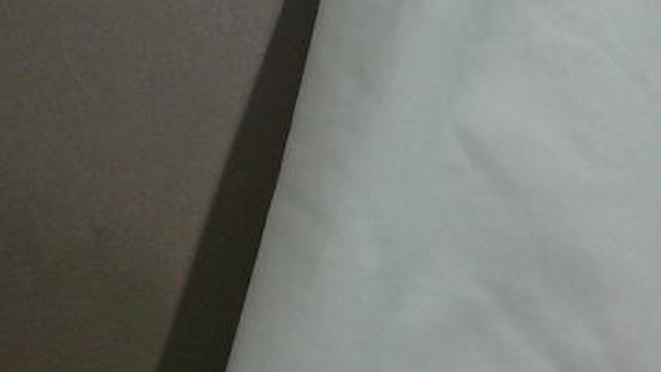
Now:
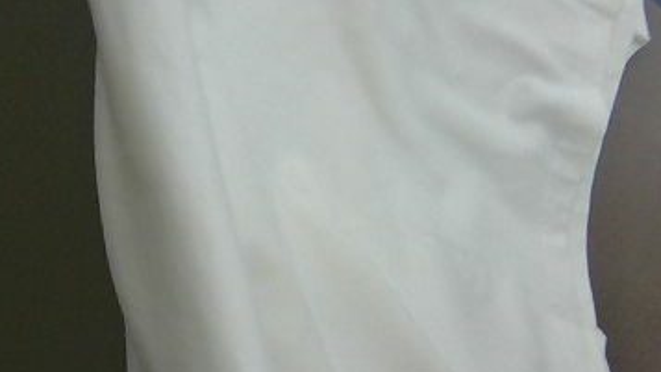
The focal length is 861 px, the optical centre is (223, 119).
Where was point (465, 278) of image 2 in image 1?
out of view
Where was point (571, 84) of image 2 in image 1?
out of view
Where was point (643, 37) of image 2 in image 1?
out of view
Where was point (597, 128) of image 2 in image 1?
out of view
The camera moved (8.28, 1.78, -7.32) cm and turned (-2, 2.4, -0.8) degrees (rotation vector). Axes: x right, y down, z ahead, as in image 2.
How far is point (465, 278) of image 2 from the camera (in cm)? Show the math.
In image 1: out of view, so can't triangulate
Estimated depth ≈ 34.3 cm
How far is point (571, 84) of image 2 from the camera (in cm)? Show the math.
In image 1: out of view, so can't triangulate
Estimated depth ≈ 39.8 cm
